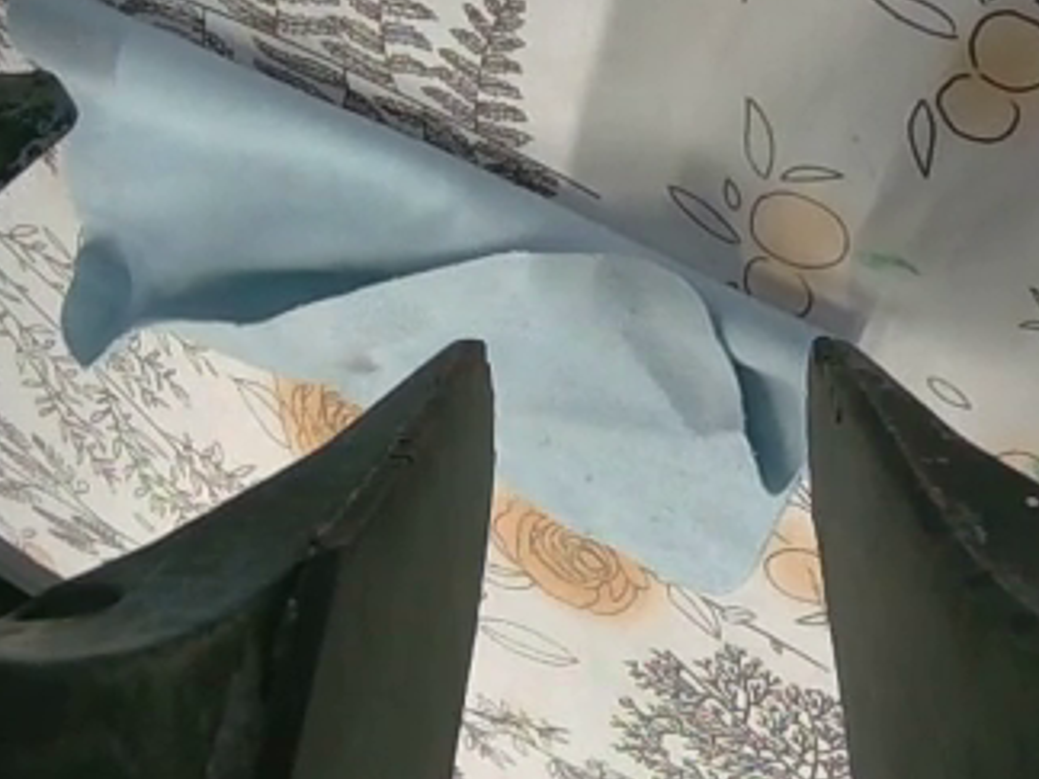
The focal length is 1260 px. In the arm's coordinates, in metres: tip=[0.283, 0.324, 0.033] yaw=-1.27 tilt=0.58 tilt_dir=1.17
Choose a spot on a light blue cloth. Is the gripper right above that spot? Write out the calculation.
Light blue cloth: at (264, 222)
Going straight down, the gripper lands at: (704, 302)
Gap right in the image ≈ -0.073 m
Gap up in the image ≈ -0.006 m, ignoring height (the point only appears above the landing spot because of the viewpoint)
Image right, in the arm's axes = (cos(yaw), sin(yaw)) = (cos(-1.27), sin(-1.27)) = (0.296, -0.955)
Image up, in the arm's axes = (-sin(yaw), cos(yaw)) = (0.955, 0.296)
Move = gap right × image right + gap up × image up = -0.073 × (0.296, -0.955) + (-0.006) × (0.955, 0.296) = (-0.027, 0.068) m
Target = tip + move = (0.283, 0.324) + (-0.027, 0.068) = (0.256, 0.392) m
Distance to move = √((-0.027)² + 0.068²) = 0.073 m
Lined up (within 0.02 m)? 0.073 ≥ 0.02, so no
